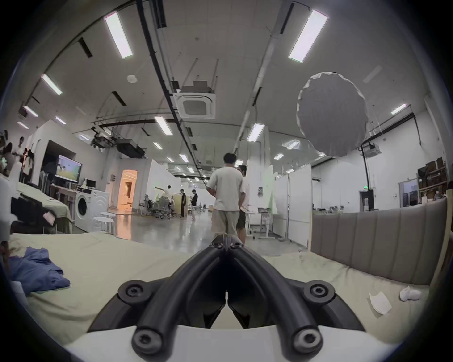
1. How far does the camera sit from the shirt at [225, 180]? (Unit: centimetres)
202.7 cm
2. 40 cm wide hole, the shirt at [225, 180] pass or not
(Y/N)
N
